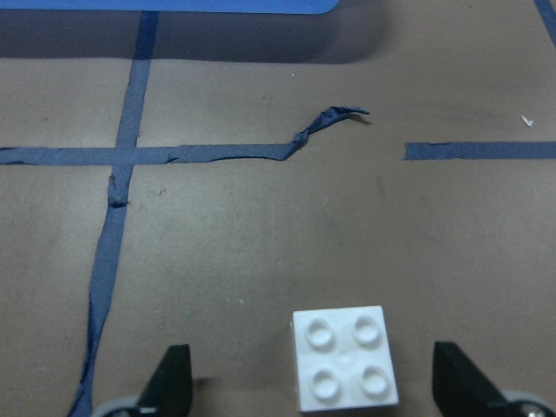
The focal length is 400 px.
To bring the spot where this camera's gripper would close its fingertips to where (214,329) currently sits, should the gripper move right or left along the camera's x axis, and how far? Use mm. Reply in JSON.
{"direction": "left", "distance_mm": 38}

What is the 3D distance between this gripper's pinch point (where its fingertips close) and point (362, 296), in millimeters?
32

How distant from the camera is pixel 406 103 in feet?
0.695

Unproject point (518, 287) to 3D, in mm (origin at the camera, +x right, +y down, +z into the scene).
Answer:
(99, 34, 168)

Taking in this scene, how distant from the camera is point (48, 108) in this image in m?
0.208

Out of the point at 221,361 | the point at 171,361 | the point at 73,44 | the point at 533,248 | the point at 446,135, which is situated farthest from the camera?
the point at 73,44

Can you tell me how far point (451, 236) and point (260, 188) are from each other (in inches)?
3.48

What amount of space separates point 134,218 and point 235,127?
6.7 centimetres

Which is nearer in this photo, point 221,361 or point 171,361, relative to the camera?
point 171,361

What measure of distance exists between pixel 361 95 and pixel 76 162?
0.148 meters

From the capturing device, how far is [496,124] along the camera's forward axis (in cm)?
20.6

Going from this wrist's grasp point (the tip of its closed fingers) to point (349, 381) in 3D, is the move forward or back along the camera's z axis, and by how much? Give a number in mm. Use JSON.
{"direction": "back", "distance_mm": 29}

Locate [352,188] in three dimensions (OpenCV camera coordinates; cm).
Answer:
(3.2, -0.8, 18.8)

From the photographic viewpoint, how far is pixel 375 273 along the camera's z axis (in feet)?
0.558

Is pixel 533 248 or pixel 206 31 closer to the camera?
pixel 533 248

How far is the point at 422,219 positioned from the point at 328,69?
0.321ft

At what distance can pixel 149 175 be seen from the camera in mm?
190

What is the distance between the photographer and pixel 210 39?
23.0 cm

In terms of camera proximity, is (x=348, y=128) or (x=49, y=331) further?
(x=348, y=128)

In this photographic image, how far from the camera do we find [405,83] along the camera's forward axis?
8.58 inches

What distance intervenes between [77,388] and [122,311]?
0.031m

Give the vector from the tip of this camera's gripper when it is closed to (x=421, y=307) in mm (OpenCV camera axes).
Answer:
(46, -19, 4)

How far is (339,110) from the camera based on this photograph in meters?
0.207

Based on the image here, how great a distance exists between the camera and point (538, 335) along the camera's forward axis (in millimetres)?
159

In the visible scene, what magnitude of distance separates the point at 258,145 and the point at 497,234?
0.385 ft

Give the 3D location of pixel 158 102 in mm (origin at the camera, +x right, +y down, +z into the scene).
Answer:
(-65, -54, 210)

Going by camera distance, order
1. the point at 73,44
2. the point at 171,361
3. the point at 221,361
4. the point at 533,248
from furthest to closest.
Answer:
the point at 73,44 > the point at 533,248 > the point at 221,361 > the point at 171,361
